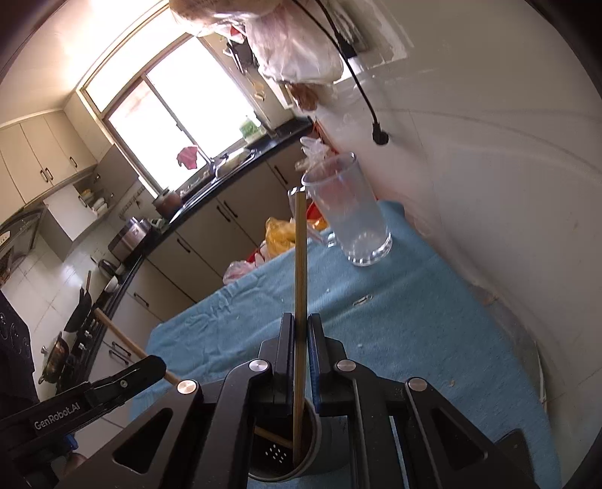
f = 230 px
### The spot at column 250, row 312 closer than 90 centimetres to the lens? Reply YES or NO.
YES

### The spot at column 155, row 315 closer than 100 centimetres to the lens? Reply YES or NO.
NO

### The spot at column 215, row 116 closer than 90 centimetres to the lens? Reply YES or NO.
NO

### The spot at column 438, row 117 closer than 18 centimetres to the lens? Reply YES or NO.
NO

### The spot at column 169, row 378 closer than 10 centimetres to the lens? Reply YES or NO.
NO

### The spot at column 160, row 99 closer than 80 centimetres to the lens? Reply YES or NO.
NO

